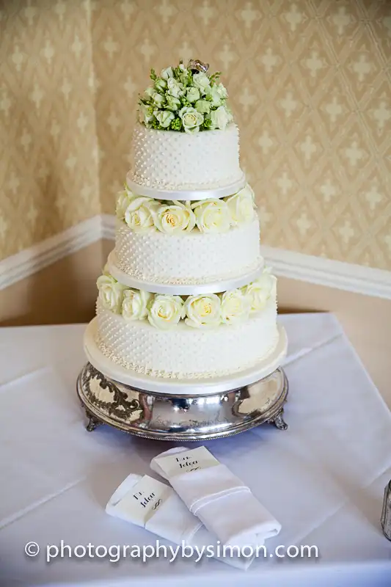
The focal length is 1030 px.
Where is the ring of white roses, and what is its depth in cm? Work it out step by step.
Pixel: (186, 304)
Endpoints: (101, 303), (274, 299)
Apparent span = √((274 - 101)² + (303 - 299)²) = 173 px
True span ≈ 28.3 cm
Distance = focal length × true span / apparent span = 1030 × 28.3 / 173 = 168.5 cm
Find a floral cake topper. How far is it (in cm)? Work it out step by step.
Pixel: (185, 100)
Endpoints: (139, 101), (226, 98)
Apparent span = √((226 - 139)² + (101 - 98)²) = 87 px
True span ≈ 13.8 cm
Distance = focal length × true span / apparent span = 1030 × 13.8 / 87 = 163.4 cm
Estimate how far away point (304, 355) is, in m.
2.06
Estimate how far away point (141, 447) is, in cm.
176.1
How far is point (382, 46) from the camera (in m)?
1.98
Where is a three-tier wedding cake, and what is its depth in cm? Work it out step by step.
Pixel: (185, 243)
Endpoints: (185, 379), (192, 60)
Apparent span = √((192 - 185)² + (379 - 60)²) = 319 px
True span ≈ 51.7 cm
Distance = focal length × true span / apparent span = 1030 × 51.7 / 319 = 166.9 cm
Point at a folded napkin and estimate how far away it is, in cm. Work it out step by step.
Pixel: (164, 516)
Endpoints: (117, 489), (248, 566)
Apparent span = √((248 - 117)² + (566 - 489)²) = 152 px
True span ≈ 23.1 cm
Distance = focal length × true span / apparent span = 1030 × 23.1 / 152 = 156.5 cm
